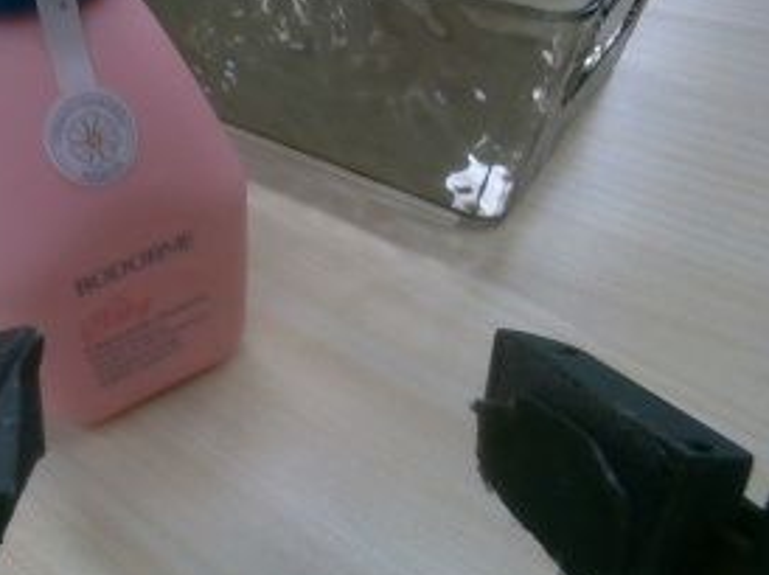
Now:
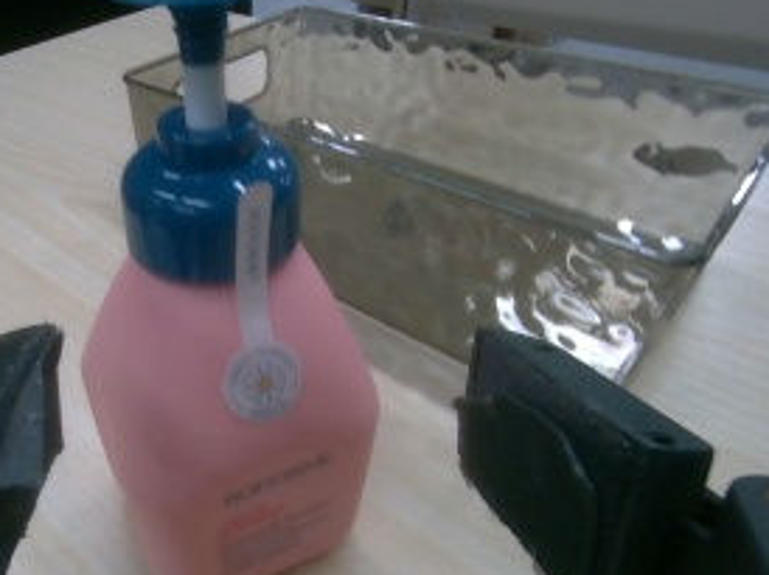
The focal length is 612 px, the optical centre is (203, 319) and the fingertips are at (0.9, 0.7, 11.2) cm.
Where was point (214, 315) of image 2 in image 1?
[22, 55]
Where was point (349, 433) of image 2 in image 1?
[210, 208]
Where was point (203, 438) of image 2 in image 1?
[32, 207]
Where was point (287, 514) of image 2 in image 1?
[158, 311]
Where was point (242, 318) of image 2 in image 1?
[55, 58]
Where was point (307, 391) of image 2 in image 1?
[147, 150]
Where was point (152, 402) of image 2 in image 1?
out of view
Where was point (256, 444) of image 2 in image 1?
[97, 215]
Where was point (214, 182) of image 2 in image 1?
out of view
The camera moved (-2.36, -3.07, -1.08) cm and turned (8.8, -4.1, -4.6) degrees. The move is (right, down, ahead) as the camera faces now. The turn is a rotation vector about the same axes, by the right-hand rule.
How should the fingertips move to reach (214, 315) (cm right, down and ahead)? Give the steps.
In image 1: (22, 55)
Lens distortion: small
Without the rotation = (22, 55) rotated by (-8.8, 4.1, 4.6) degrees = (93, 153)
Disparity in y = 153 - 315 = -162 px
Pixels from centre = 153 - 319 = -166 px
Depth = (focal length * move down - pixels from centre * move ahead) / disparity = (612 * (-3.07) - (-166) * (-1.08)) / (-162) = (-1878.84 - 179.28) / (-162) = -2058.12 / (-162) = 12.7 cm
Right of the camera = (x - centre x) * depth / focal length = (214 - 203) * 12.7 / 612 = 0.2 cm
Down from the camera = (y - centre y) * depth / focal length = (315 - 319) * 12.7 / 612 = -0.1 cm
Offset = (right, down, depth) - fingertips = (0.2, -0.1, 12.7) - (0.9, 0.7, 11.2) = (-0.7, -0.8, 1.5) cm
If I closed now, would that point be between the fingertips? no
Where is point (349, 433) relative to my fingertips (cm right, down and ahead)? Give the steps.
In image 1: (210, 208)
Lens distortion: small
Without the rotation = (210, 208) rotated by (-8.8, 4.1, 4.6) degrees = (259, 306)
Disparity in y = 306 - 433 = -127 px
Pixels from centre = 306 - 319 = -13 px
Depth = (focal length * move down - pixels from centre * move ahead) / disparity = (612 * (-3.07) - (-13) * (-1.08)) / (-127) = (-1878.84 - 14.04) / (-127) = -1892.88 / (-127) = 14.9 cm
Right of the camera = (x - centre x) * depth / focal length = (349 - 203) * 14.9 / 612 = 3.6 cm
Down from the camera = (y - centre y) * depth / focal length = (433 - 319) * 14.9 / 612 = 2.8 cm
Offset = (right, down, depth) - fingertips = (3.6, 2.8, 14.9) - (0.9, 0.7, 11.2) = (2.7, 2.1, 3.7) cm
If I closed now, would that point be between the fingertips? no
